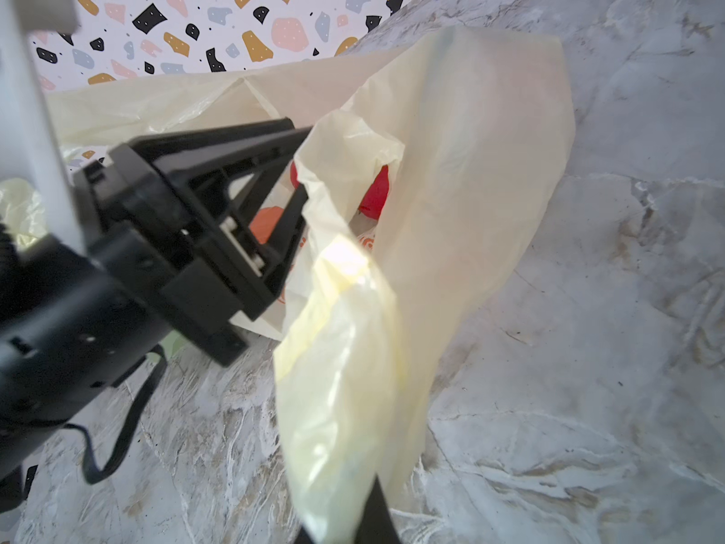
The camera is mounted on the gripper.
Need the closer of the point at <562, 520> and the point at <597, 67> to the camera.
The point at <562, 520>
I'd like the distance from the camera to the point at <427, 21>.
43.5 centimeters
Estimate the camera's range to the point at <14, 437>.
9.7 centimeters
